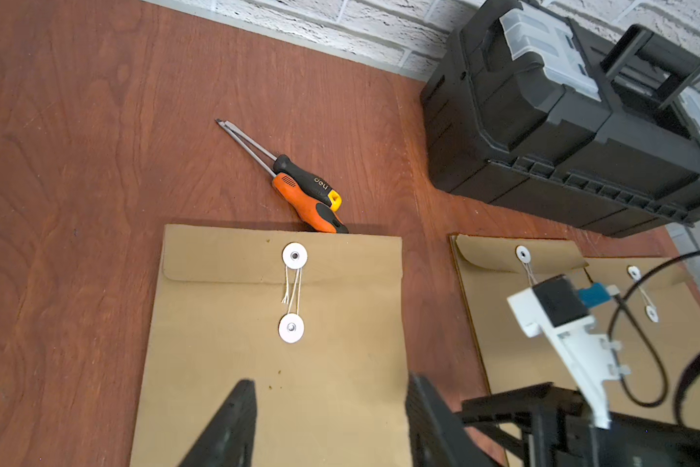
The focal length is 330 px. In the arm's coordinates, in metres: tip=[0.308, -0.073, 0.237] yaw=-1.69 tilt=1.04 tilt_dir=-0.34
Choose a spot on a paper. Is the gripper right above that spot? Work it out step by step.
Paper: at (331, 436)
Where the gripper would land: (244, 402)
Error right in the image ≈ 0.078 m
Error up in the image ≈ -0.024 m
Image right, in the arm's axes = (cos(yaw), sin(yaw)) = (cos(-1.69), sin(-1.69)) = (-0.119, -0.993)
Image up, in the arm's axes = (-sin(yaw), cos(yaw)) = (0.993, -0.119)
Move = error right · image right + error up · image up = 0.078 · (-0.119, -0.993) + (-0.024) · (0.993, -0.119) = (-0.033, -0.075) m
New position = tip + move = (0.308, -0.073) + (-0.033, -0.075) = (0.275, -0.148) m
Distance to move = √((-0.033)² + (-0.075)²) = 0.082 m
Lined up (within 0.02 m)? 0.082 ≥ 0.02, so no
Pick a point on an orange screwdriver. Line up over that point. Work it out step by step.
Orange screwdriver: at (318, 215)
Where the gripper would land: (244, 402)
Error right in the image ≈ 0.053 m
Error up in the image ≈ 0.161 m
Image right, in the arm's axes = (cos(yaw), sin(yaw)) = (cos(-1.69), sin(-1.69)) = (-0.119, -0.993)
Image up, in the arm's axes = (-sin(yaw), cos(yaw)) = (0.993, -0.119)
Move = error right · image right + error up · image up = 0.053 · (-0.119, -0.993) + 0.161 · (0.993, -0.119) = (0.154, -0.072) m
New position = tip + move = (0.308, -0.073) + (0.154, -0.072) = (0.462, -0.145) m
Distance to move = √(0.154² + (-0.072)²) = 0.170 m
Lined up to begin with (within 0.02 m)? 0.170 ≥ 0.02, so no
